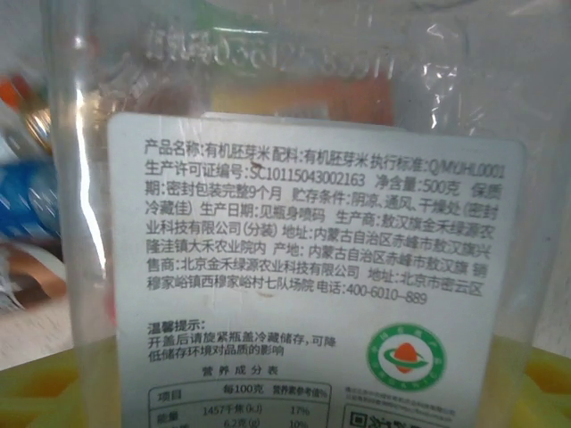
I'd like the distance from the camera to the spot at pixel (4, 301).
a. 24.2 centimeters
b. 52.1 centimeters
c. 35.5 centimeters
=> a. 24.2 centimeters
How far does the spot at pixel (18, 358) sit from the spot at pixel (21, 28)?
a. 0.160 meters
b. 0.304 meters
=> b. 0.304 meters
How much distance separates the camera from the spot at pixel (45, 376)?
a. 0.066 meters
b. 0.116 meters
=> a. 0.066 meters
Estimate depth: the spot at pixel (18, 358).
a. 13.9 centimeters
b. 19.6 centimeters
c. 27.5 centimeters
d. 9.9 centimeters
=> c. 27.5 centimeters
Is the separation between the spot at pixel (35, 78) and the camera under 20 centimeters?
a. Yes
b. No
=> b. No
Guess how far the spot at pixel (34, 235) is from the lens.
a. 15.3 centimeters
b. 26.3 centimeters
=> b. 26.3 centimeters
